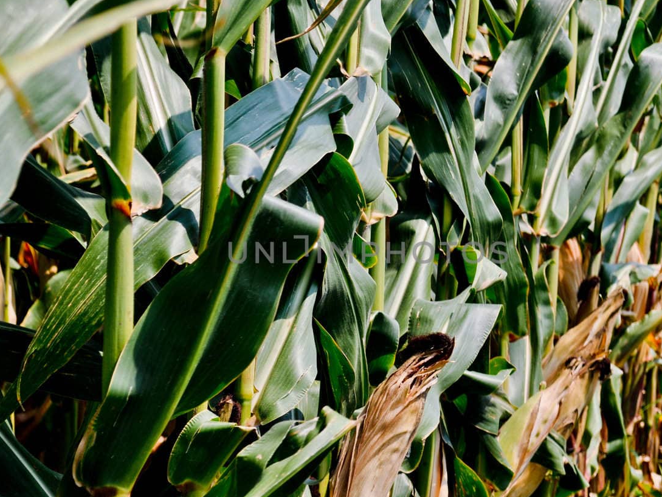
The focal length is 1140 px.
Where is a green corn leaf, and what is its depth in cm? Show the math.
Pixel: (190, 339)
Endpoints: (79, 482), (298, 208)
Size in pixels = sqrt((298 - 79)**2 + (482 - 208)**2) = 351 px
Real size ~ 27.6 cm
Distance from the camera = focal length * real size / size in pixels = 1140 * 27.6 / 351 = 89.6 cm
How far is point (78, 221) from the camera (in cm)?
94.1
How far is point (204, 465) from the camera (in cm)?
97.2
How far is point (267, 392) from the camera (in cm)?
107.4
